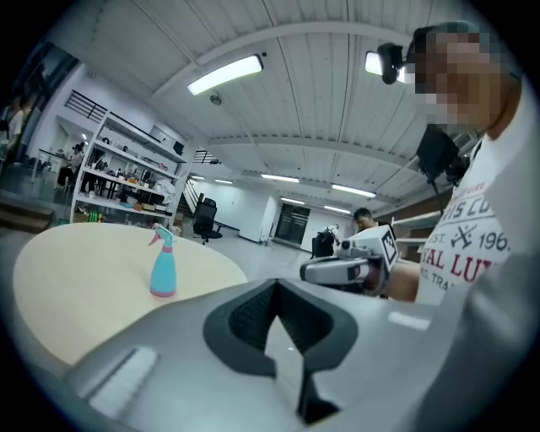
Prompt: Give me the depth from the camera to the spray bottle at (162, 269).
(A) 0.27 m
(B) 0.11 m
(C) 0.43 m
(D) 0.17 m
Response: (A) 0.27 m

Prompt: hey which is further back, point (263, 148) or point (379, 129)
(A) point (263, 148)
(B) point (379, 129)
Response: (A) point (263, 148)

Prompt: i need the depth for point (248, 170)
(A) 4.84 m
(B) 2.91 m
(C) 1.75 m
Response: (A) 4.84 m

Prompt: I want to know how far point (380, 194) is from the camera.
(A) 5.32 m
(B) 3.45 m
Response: (B) 3.45 m

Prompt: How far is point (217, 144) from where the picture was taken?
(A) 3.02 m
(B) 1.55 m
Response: (A) 3.02 m

